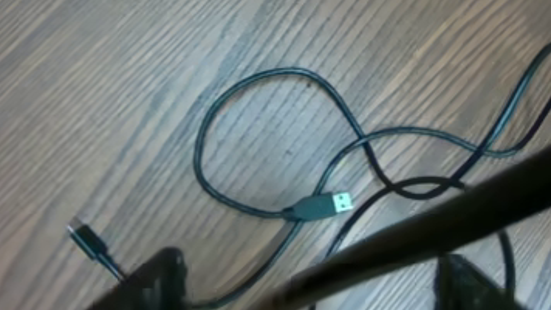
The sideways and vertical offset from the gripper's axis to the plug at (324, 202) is 0.005 metres to the right and 0.142 metres down.
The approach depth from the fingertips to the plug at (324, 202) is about 0.205 metres.
